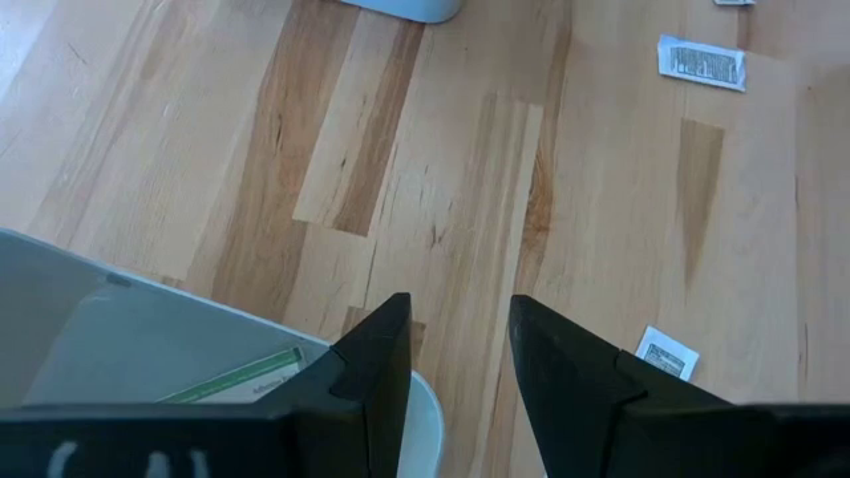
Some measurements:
Teleop check — nudging the hand 0.04 m forward, would it still be short of the green-white strip seen at x=239, y=380?

Yes.

What lateral and vertical jog brings the TCP onto the line toward the green-white strip seen at x=239, y=380?

0.107 m left / 0.085 m down.

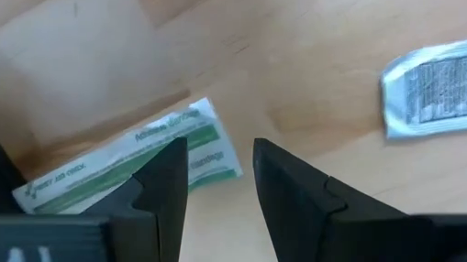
What lateral and vertical jog brings the TCP onto the line toward the square sachet seen at x=439, y=98?

0.075 m right / 0.021 m up.

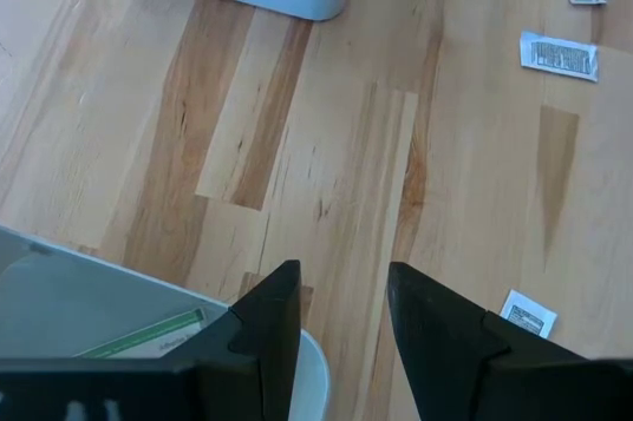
What lateral and vertical jog brings the TCP onto the line toward the grey tray seen at x=6, y=308?

0.186 m left / 0.067 m down.

